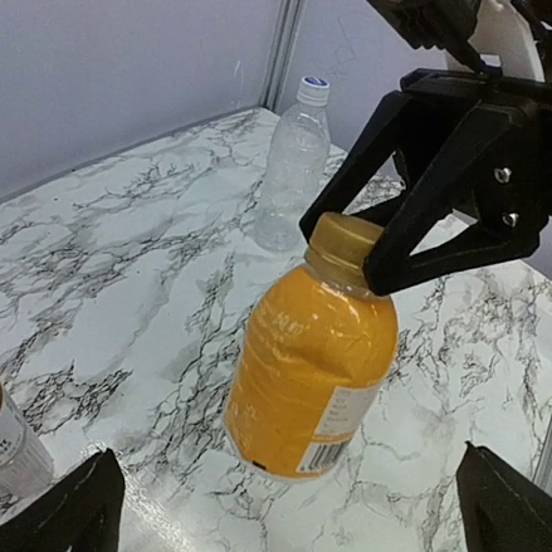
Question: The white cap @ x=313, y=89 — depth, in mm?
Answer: 398 mm

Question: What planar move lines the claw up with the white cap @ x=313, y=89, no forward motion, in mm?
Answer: 24 mm to the right / 73 mm up

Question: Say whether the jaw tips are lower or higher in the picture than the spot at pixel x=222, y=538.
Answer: higher

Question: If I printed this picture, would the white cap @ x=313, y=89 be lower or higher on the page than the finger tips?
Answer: higher

